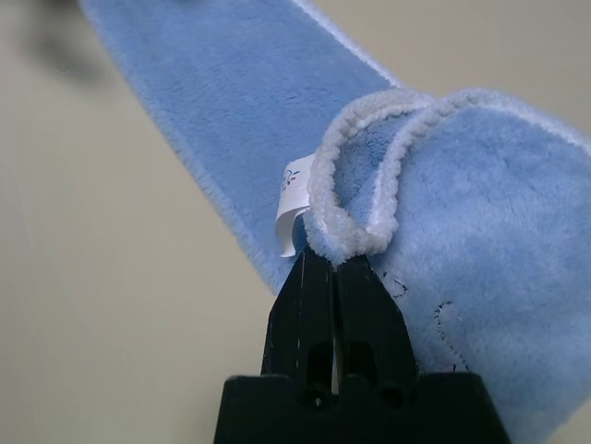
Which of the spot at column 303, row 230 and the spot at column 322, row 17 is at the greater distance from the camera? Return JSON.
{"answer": "spot at column 322, row 17"}

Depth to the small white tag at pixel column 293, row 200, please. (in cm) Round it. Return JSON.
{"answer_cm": 12}

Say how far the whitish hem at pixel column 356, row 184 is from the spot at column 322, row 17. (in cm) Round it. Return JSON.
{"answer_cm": 16}

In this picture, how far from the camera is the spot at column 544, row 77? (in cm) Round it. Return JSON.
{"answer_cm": 22}

